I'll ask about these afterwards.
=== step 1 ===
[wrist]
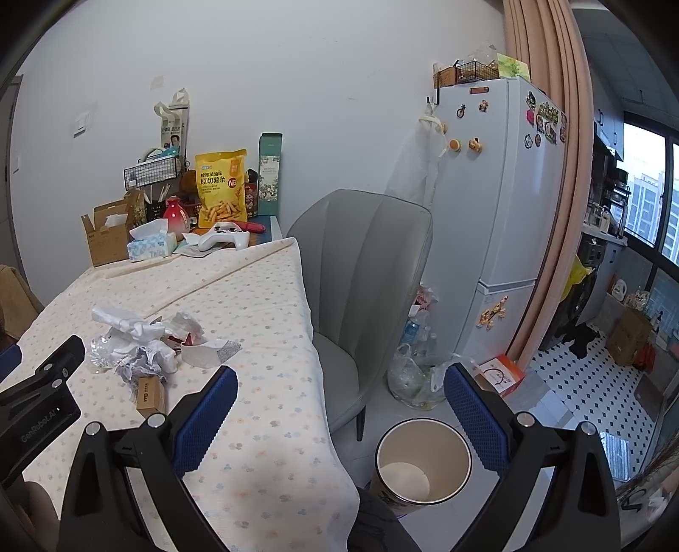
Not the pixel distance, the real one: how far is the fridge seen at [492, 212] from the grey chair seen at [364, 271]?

around 581 millimetres

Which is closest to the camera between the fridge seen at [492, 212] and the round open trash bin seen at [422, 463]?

the round open trash bin

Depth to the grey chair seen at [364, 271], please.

around 707 millimetres

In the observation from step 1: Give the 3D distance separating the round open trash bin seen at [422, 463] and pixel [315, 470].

around 626 millimetres

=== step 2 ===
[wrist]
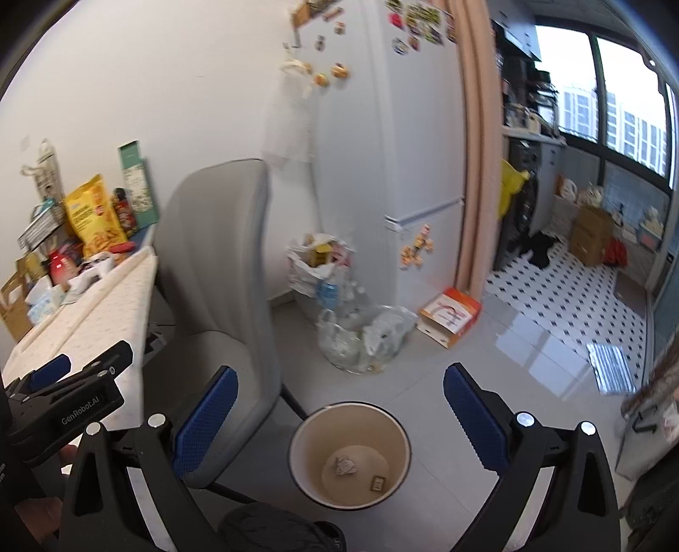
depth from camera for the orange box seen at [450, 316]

around 1106 millimetres

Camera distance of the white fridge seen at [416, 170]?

around 781 millimetres

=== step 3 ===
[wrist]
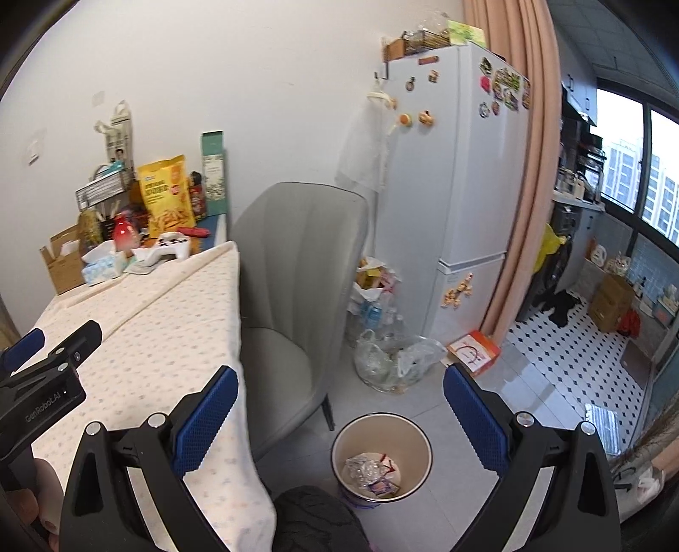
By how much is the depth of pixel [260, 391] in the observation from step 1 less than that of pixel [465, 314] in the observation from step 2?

819 millimetres

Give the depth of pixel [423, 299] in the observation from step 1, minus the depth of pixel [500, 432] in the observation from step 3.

1223 millimetres

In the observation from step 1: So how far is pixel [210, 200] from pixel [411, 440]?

around 1016 millimetres

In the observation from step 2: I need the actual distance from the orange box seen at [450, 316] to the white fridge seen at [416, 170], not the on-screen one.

around 661 millimetres

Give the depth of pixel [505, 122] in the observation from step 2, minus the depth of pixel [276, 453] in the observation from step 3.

206 millimetres

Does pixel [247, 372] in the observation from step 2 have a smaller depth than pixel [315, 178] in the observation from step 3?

yes

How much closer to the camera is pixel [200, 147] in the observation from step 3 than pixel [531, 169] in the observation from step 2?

311 millimetres

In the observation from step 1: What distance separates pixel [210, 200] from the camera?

around 820 millimetres

